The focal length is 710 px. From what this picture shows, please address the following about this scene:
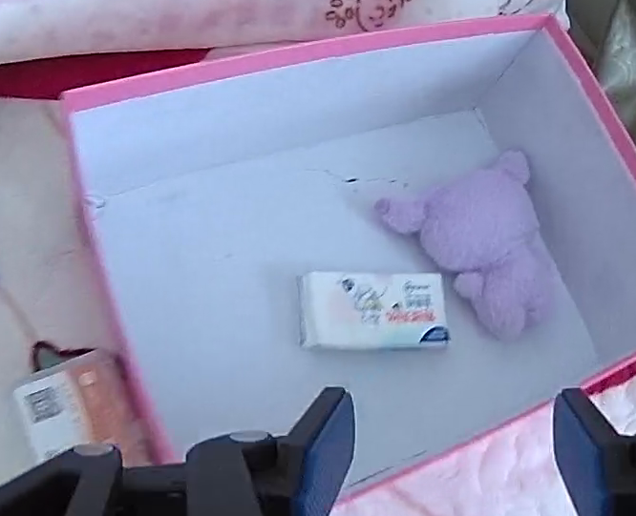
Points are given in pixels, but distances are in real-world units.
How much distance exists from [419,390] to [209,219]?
0.16m

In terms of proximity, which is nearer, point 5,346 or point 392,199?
point 5,346

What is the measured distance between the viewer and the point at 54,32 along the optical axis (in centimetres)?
36.2

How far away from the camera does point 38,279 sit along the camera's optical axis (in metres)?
0.38

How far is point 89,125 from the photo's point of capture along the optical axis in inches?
12.71

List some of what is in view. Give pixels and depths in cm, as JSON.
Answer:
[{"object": "tissue pack", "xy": [374, 309], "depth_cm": 39.2}]

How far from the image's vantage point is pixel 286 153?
44.1cm

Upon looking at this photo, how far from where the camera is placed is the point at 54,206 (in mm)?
390

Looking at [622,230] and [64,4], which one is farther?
[622,230]

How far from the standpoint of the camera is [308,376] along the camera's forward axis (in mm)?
390

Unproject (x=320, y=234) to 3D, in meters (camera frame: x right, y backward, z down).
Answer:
(0.001, -0.426, -0.014)

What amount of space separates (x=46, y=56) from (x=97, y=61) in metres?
0.04

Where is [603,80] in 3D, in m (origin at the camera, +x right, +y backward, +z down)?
(0.316, -0.738, -0.202)

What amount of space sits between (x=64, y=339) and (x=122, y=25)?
178 mm

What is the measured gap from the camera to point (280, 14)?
1.453ft

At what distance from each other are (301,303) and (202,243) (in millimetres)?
66

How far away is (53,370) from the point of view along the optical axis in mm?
335

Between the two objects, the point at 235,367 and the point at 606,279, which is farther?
the point at 606,279
